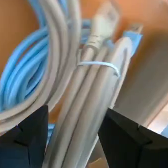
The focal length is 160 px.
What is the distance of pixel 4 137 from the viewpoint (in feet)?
0.19

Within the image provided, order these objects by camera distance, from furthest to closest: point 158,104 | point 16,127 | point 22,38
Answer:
point 158,104
point 22,38
point 16,127

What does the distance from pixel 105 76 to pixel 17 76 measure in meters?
0.08

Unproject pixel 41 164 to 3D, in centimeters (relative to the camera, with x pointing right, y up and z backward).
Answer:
(-2.2, -4.2, -8.1)

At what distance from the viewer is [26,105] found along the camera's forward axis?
0.12m

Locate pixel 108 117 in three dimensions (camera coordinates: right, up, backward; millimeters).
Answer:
(12, -18, -88)

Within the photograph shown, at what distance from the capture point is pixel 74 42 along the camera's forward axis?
12.1 cm

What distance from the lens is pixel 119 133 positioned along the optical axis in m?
0.08

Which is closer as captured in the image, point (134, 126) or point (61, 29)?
point (134, 126)

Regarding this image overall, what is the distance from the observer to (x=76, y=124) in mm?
88

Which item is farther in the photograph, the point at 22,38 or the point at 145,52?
the point at 145,52

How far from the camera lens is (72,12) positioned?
0.385 feet

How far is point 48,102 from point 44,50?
4.3 centimetres

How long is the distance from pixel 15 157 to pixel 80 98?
0.05 meters

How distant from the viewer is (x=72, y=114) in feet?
0.28

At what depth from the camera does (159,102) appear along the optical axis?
0.20 m

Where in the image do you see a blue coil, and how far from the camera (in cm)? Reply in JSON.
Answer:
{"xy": [19, 87], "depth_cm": 13.3}

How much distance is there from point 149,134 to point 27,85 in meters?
0.10
